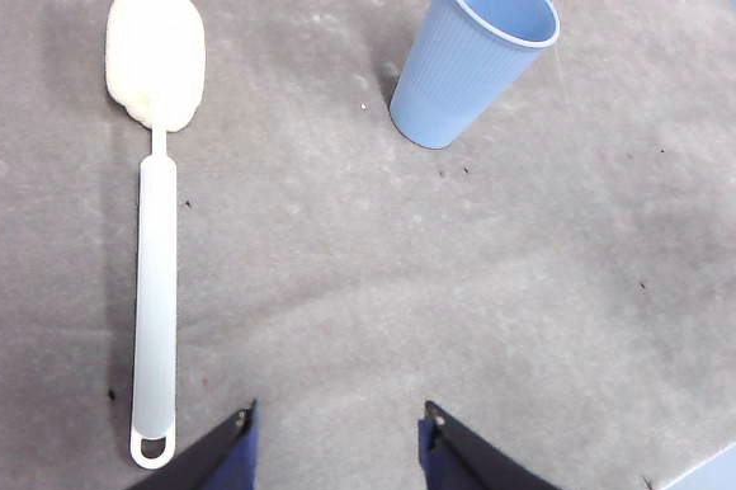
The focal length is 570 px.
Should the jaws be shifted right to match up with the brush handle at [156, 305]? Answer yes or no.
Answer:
No.
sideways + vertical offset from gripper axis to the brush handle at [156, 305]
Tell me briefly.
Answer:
You'd move 9.0 centimeters left and 2.7 centimeters down.
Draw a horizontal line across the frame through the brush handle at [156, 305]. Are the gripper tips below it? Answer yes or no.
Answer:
Yes.
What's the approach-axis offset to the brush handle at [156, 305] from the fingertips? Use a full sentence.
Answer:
The axial distance from the jaws to the brush handle at [156, 305] is 15.1 centimeters.
